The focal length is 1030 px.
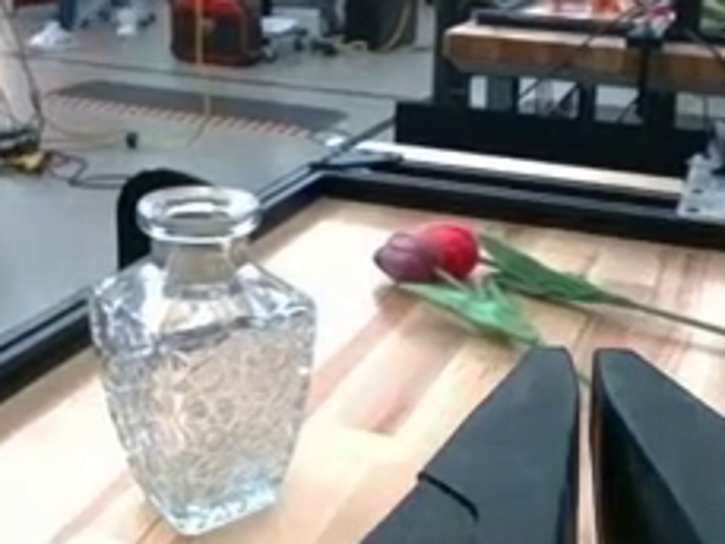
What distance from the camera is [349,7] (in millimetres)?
5097

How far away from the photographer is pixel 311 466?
46.5 centimetres

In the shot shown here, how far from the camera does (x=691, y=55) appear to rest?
1.697 meters

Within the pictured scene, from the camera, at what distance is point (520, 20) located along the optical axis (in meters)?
1.902

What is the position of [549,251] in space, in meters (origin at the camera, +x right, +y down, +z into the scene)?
(0.135, -0.015, 0.723)

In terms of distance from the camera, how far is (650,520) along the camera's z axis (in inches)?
3.03

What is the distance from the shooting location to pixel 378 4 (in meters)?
5.027

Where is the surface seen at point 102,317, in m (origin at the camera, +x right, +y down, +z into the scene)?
(-0.095, 0.017, 0.401)

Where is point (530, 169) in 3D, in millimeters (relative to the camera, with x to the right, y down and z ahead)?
(145, -88, 862)

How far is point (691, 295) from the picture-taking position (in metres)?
0.646

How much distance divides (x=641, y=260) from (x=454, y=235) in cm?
13.7

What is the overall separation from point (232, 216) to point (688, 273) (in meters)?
0.394

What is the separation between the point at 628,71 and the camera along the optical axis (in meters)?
1.743

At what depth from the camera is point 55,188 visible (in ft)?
12.172
